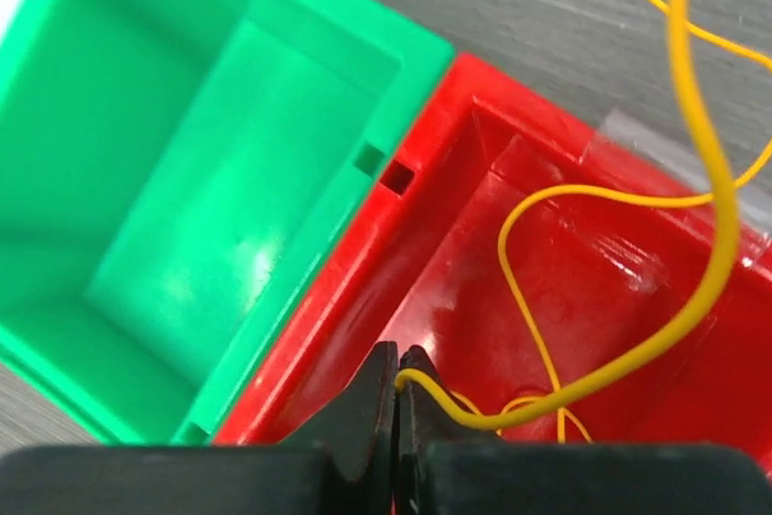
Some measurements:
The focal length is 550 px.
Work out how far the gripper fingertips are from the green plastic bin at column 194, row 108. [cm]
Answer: roughly 15.3 cm
